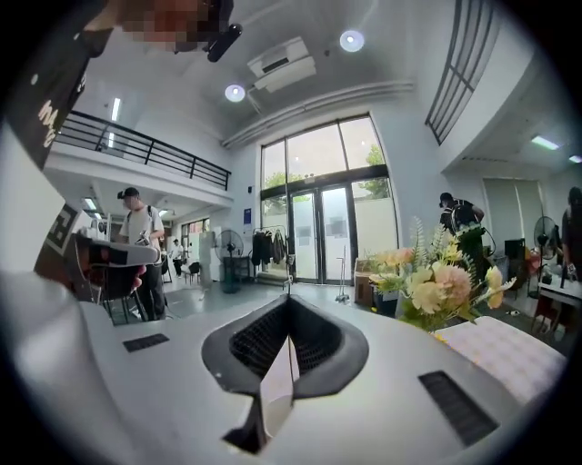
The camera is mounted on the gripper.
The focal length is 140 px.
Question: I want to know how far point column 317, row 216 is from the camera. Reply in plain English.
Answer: Point column 317, row 216 sits about 3.25m away.

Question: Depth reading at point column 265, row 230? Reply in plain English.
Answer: Estimated at 3.66m.

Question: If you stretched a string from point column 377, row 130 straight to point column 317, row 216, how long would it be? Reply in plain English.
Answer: ~2.57m

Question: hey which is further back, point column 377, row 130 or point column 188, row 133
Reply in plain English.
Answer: Point column 188, row 133 is the more distant one.

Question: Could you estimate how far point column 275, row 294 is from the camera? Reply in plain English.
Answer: Looks like 2.66m.

